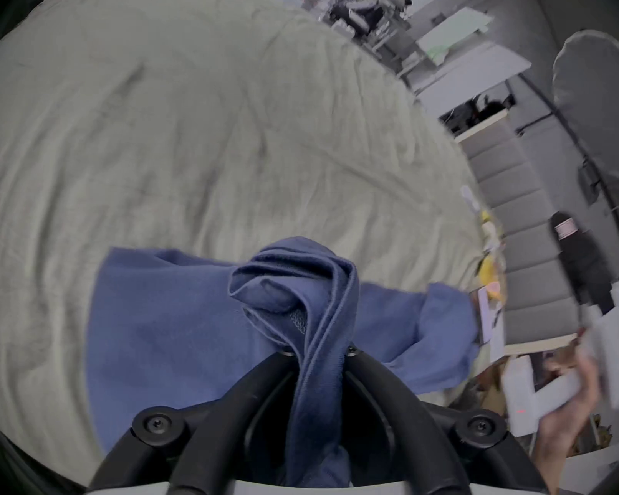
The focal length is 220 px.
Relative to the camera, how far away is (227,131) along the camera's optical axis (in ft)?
0.545

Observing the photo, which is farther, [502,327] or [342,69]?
[502,327]

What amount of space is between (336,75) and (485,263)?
652 mm

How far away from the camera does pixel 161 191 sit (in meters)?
0.126

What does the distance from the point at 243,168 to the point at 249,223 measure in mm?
47

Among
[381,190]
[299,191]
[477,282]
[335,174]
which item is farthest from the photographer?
[477,282]

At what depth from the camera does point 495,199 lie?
2.512ft

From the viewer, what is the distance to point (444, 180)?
487 millimetres

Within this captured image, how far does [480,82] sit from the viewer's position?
155.2 cm

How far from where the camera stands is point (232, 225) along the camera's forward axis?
0.155 m

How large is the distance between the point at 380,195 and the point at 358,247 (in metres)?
0.095

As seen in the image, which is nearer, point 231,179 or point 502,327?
point 231,179

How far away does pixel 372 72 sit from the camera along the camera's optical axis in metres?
0.475

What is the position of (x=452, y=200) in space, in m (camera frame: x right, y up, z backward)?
(0.374, 0.121, -0.483)

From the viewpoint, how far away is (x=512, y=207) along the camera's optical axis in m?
0.688

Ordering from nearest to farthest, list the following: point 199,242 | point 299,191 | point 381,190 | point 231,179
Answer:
point 199,242, point 231,179, point 299,191, point 381,190

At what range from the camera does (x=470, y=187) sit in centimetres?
68.2

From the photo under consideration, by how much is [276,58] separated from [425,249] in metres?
0.374

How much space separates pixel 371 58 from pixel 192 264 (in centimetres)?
83.2

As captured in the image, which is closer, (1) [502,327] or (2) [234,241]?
(2) [234,241]

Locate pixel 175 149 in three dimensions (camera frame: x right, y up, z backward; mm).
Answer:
(-103, 73, -136)

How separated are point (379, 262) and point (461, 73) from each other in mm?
3489

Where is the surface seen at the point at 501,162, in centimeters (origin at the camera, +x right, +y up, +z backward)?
(94.0, 41.6, -74.0)
